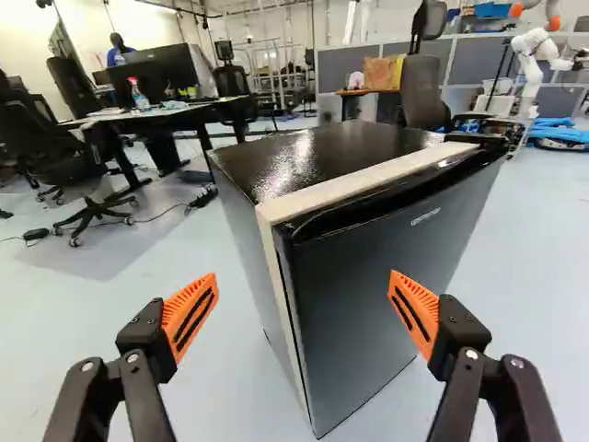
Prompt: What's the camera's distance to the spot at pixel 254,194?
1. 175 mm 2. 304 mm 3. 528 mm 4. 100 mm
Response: 2

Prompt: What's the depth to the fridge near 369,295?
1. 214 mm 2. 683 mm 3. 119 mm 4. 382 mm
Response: 4

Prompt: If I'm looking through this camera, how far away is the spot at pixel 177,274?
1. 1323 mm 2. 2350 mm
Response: 1

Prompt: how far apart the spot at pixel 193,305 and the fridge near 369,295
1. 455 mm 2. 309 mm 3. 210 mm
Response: 2

